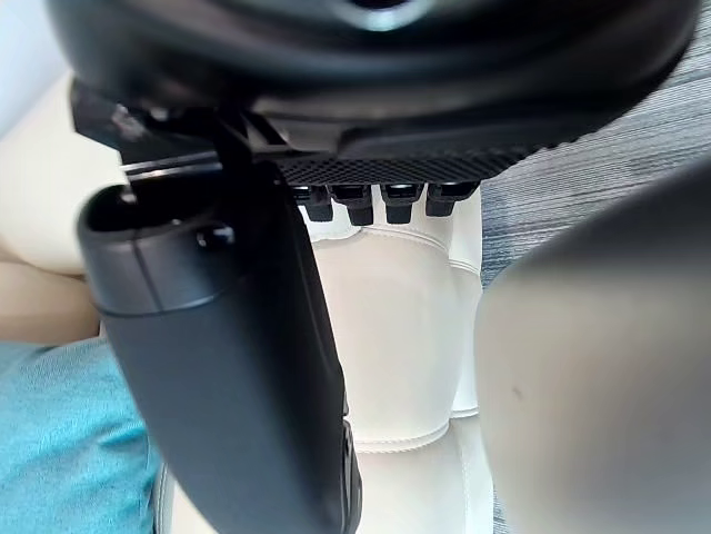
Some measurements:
distance from camera to point (x=430, y=389)?
(A) 317mm (B) 158mm
A
I want to know how far point (x=539, y=477) is from the camera.
(A) 198mm (B) 94mm (C) 45mm
B
Depth difference? point (x=434, y=350) vs. point (x=331, y=379).
(A) 162mm (B) 421mm (C) 679mm (D) 262mm
D
What is the distance between the camera and point (x=618, y=171)?
(A) 322mm (B) 560mm
B
Has point (x=544, y=309) got more than 60mm of space between it and the camera?
(A) No (B) Yes
B
quick q: point (x=559, y=500) under 60mm from the cam?
(A) No (B) Yes
A
Tell me the distance between point (x=559, y=500) and point (x=434, y=350).
(A) 242mm (B) 163mm
A
